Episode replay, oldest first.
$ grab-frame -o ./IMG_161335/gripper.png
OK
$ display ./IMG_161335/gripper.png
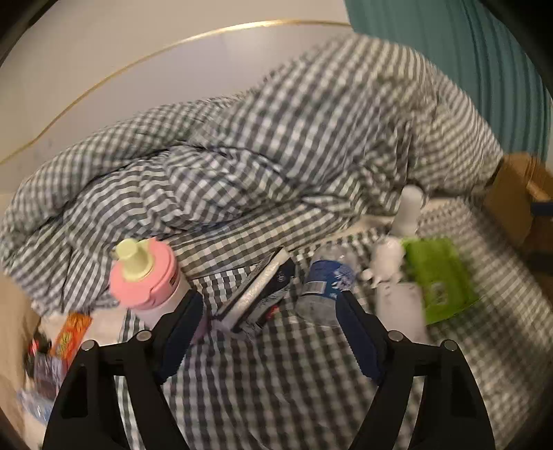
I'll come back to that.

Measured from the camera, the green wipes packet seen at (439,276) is 20.8 cm away.
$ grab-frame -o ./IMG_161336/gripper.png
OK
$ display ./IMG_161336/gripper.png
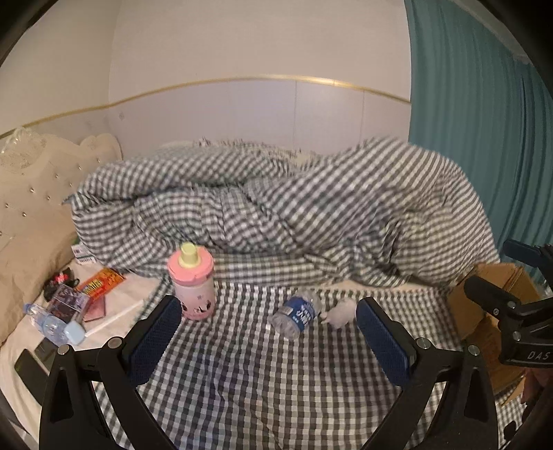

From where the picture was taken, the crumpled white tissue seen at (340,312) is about 37.9 cm away.
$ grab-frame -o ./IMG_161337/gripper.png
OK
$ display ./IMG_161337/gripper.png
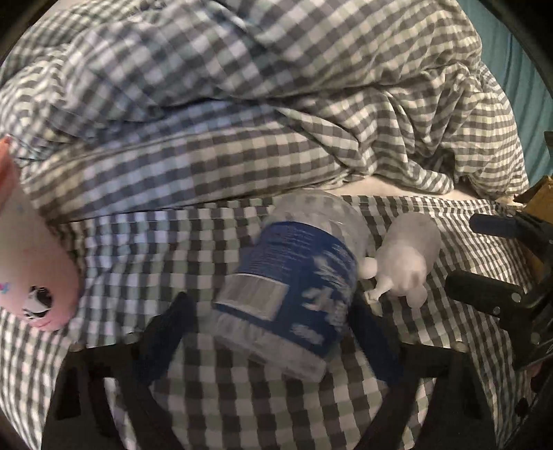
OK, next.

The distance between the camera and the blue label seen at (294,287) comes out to 7.6 cm.
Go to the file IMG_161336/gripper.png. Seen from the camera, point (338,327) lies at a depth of 38.0 cm.
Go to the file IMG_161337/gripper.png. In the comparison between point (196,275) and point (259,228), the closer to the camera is point (196,275).
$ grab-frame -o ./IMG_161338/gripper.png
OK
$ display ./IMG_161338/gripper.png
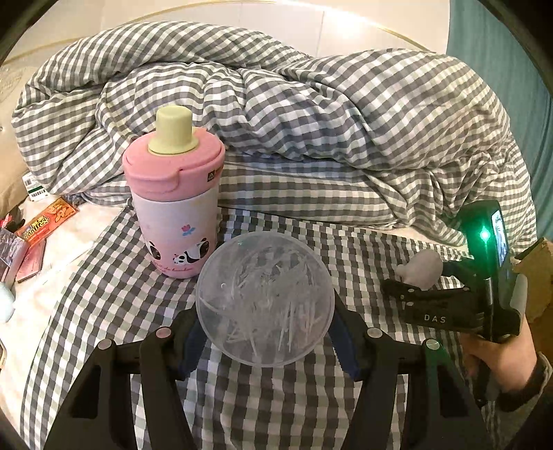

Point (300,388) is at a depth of 13.7 cm.
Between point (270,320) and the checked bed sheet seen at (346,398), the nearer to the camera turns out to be point (270,320).
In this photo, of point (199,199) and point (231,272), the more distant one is point (199,199).
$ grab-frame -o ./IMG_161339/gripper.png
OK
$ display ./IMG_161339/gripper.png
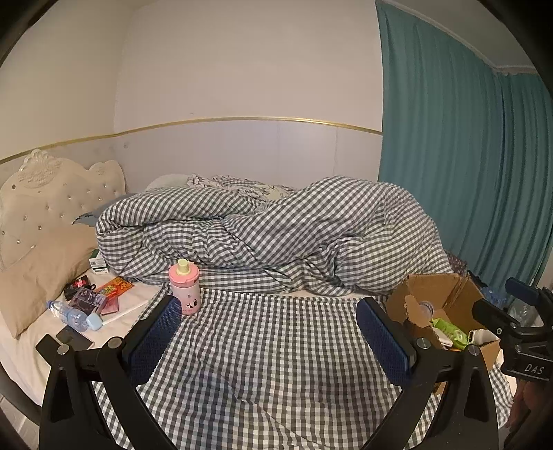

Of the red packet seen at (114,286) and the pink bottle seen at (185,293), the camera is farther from the red packet.
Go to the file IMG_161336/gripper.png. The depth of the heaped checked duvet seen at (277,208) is 40.6 cm.
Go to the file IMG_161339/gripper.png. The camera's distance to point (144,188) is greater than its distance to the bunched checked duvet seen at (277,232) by 89.4 cm.
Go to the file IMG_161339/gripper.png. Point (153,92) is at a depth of 115.3 cm.
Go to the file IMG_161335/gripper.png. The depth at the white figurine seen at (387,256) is 25.5 cm.
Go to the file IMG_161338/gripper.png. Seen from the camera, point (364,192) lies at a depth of 26.8 cm.
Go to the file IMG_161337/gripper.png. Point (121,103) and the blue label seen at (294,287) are 15.3 cm apart.
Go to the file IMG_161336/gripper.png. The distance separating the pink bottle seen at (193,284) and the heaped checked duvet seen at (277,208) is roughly 20.8 cm.
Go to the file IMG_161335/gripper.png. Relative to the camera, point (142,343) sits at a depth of 6.4 cm.
